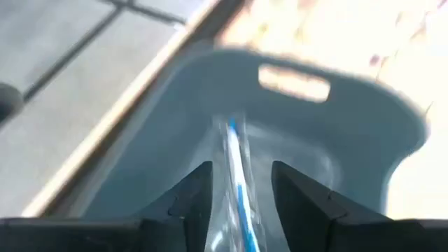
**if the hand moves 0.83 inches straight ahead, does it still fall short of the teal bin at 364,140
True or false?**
True

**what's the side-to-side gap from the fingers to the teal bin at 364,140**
3.2 inches right

